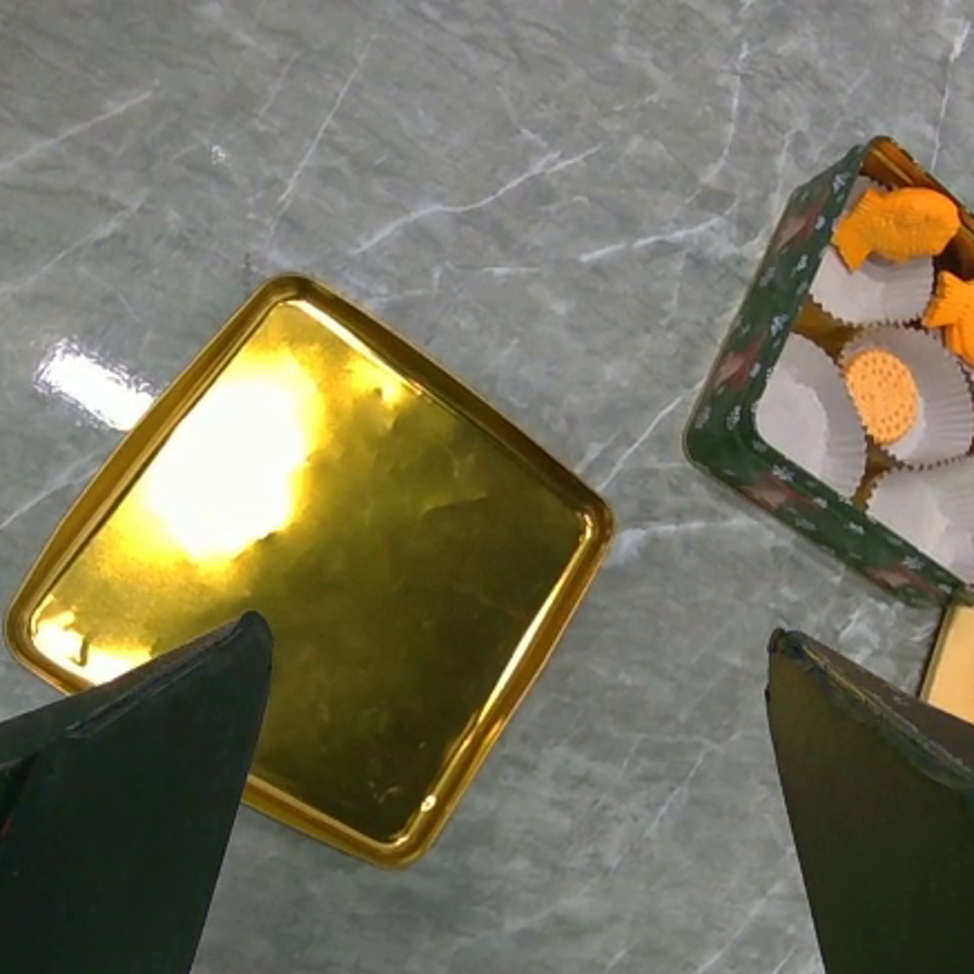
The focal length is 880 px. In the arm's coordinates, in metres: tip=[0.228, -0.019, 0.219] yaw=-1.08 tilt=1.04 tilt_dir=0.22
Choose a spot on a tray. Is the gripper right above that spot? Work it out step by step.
Tray: pixel (313, 480)
Spot straight below the gripper: (316, 635)
Offset right in the image ≈ -0.004 m
Offset up in the image ≈ 0.061 m
Image right, in the arm's axes = (cos(yaw), sin(yaw)) = (cos(-1.08), sin(-1.08)) = (0.471, -0.882)
Image up, in the arm's axes = (-sin(yaw), cos(yaw)) = (0.882, 0.471)
Move = offset right × image right + offset up × image up = -0.004 × (0.471, -0.882) + 0.061 × (0.882, 0.471) = (0.052, 0.032) m
New position = tip + move = (0.228, -0.019) + (0.052, 0.032) = (0.280, 0.013) m
Distance to move = √(0.052² + 0.032²) = 0.061 m
Lined up (within 0.02 m)? 0.061 ≥ 0.02, so no
